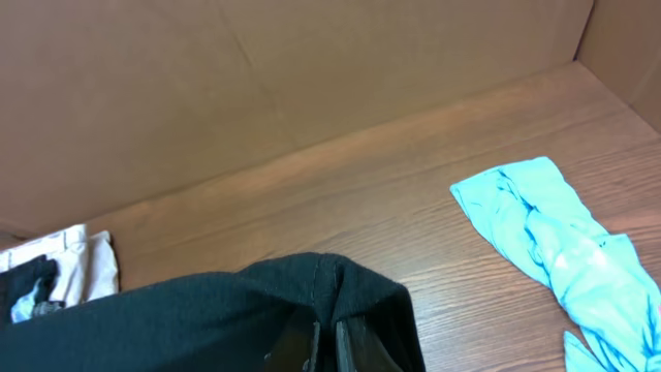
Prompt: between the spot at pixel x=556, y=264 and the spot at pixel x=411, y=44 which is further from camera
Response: The spot at pixel x=411, y=44

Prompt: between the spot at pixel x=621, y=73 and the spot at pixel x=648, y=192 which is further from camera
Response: The spot at pixel x=621, y=73

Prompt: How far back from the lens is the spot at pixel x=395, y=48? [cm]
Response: 65.4 centimeters

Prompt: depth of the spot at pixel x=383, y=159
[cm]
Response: 75.0 centimeters

